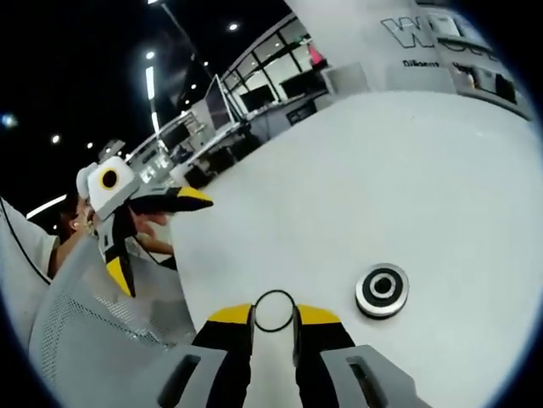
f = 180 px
The wheel at (382, 291) is at a depth of 0.10 m.
In this image, the depth of pixel (183, 133) is roughly 3.01 m.
Looking through the camera, pixel (173, 98) is about 0.70 m away.
The picture puts pixel (305, 257) at a depth of 0.18 m.
Depth-wise, of pixel (259, 65) and pixel (165, 167), the nearer is pixel (259, 65).
